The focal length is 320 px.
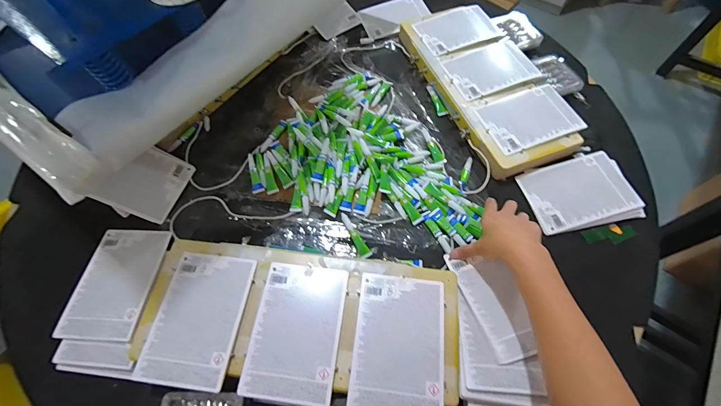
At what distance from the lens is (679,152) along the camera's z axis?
1.52 metres

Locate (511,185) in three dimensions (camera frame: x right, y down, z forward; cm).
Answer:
(26.7, -3.0, 57.0)

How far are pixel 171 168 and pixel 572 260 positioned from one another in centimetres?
69.0

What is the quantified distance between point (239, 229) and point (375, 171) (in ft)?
0.82

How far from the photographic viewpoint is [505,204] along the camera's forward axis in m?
0.49

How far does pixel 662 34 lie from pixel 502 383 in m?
2.52

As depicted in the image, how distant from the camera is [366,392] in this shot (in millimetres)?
391

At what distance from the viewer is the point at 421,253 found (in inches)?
20.35

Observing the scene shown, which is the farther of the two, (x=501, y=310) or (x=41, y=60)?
(x=41, y=60)

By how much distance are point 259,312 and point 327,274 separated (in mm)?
104

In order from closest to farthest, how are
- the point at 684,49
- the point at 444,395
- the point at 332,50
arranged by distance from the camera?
1. the point at 444,395
2. the point at 332,50
3. the point at 684,49

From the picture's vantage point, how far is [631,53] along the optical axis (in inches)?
73.65

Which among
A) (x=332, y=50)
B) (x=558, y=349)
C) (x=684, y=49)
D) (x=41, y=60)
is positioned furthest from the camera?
(x=684, y=49)

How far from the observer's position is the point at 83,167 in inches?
16.41

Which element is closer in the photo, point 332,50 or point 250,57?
point 250,57

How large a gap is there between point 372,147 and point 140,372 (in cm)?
46.4

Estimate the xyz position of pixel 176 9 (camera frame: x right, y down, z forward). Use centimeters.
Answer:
(-25.9, -27.4, 45.4)

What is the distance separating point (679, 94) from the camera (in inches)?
68.65

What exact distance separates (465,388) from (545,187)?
0.36 metres

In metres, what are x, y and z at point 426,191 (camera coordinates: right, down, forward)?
(0.112, -0.019, 0.546)

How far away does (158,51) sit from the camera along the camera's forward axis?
0.47 m

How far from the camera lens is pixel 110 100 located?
432 mm

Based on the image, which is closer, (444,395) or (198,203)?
(444,395)
